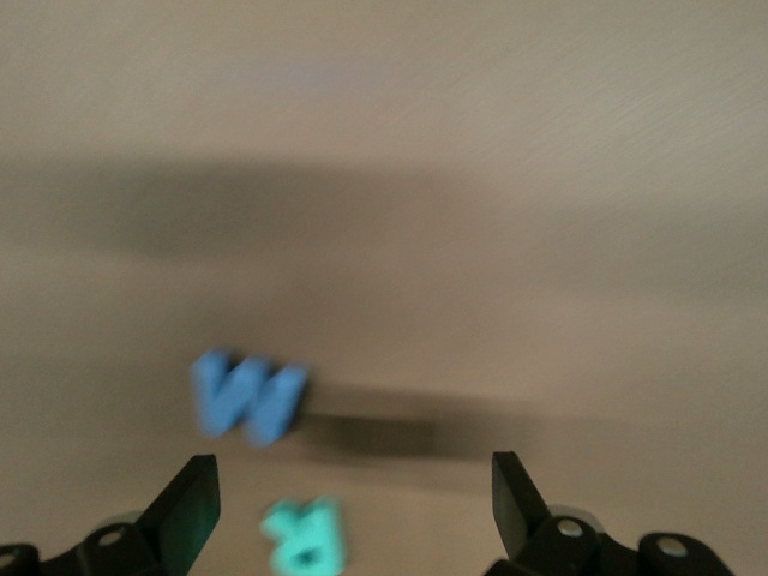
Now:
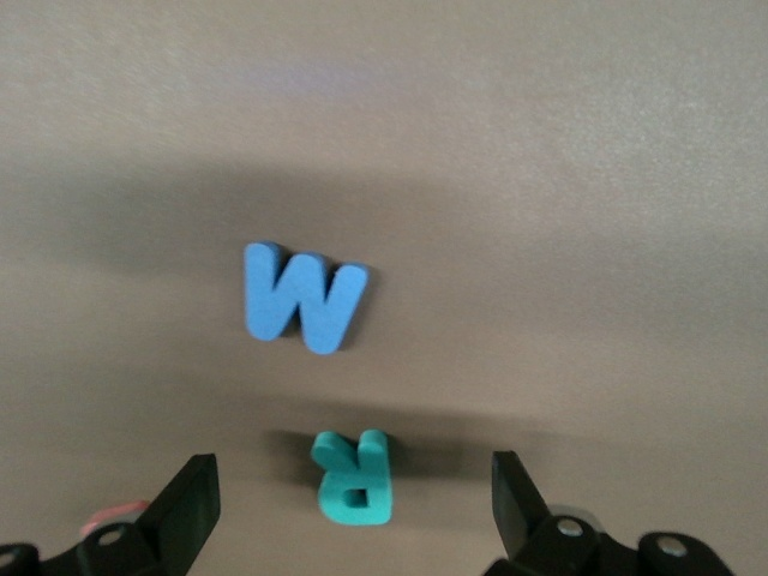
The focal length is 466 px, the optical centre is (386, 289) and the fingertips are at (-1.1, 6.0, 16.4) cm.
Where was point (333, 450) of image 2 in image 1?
[284, 521]
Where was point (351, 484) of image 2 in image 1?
[300, 548]
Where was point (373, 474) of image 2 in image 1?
[323, 536]
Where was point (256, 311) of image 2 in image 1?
[204, 414]
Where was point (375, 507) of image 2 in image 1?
[325, 561]
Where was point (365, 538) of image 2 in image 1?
out of view
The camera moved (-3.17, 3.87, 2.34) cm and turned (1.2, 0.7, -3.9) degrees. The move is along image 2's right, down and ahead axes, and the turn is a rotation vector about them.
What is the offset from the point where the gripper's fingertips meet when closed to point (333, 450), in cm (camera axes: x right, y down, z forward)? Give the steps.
In image 1: (284, 521)
Lens distortion: small
With the camera's turn undone = (284, 521) rotated by (-1.2, -0.7, 3.9) degrees = (261, 526)
Parallax in y = 526 - 450 = 76 px
Pixels from centre = 526 - 289 = 237 px
Depth = (focal length * move down - pixels from centre * move ahead) / parallax = (466 * 3.87 - 237 * 2.34) / 76 = (1803.42 - 554.58) / 76 = 1248.84 / 76 = 16.4 cm
Right of the camera = (x - centre x) * depth / focal length = (333 - 386) * 16.4 / 466 = -1.9 cm
Down from the camera = (y - centre y) * depth / focal length = (450 - 289) * 16.4 / 466 = 5.7 cm
Offset = (right, down, depth) - fingertips = (-1.9, 5.7, 16.4) - (-1.1, 6.0, 16.4) = (-0.8, -0.3, 0.0) cm
Between the fingers? yes
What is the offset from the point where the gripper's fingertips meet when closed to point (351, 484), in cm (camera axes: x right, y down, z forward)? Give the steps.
In image 1: (300, 548)
Lens distortion: small
With the camera's turn undone = (300, 548) rotated by (-1.2, -0.7, 3.9) degrees = (275, 555)
Parallax in x = 275 - 351 = -76 px
Pixels from centre = 275 - 386 = -111 px
Depth = (focal length * move right - pixels from centre * move ahead) / parallax = (466 * (-3.17) - (-111) * 2.34) / (-76) = (-1477.22 - (-259.74)) / (-76) = -1217.48 / (-76) = 16.0 cm
Right of the camera = (x - centre x) * depth / focal length = (351 - 386) * 16.0 / 466 = -1.2 cm
Down from the camera = (y - centre y) * depth / focal length = (484 - 289) * 16.0 / 466 = 6.7 cm
Offset = (right, down, depth) - fingertips = (-1.2, 6.7, 16.0) - (-1.1, 6.0, 16.4) = (-0.1, 0.7, -0.4) cm
Between the fingers? yes
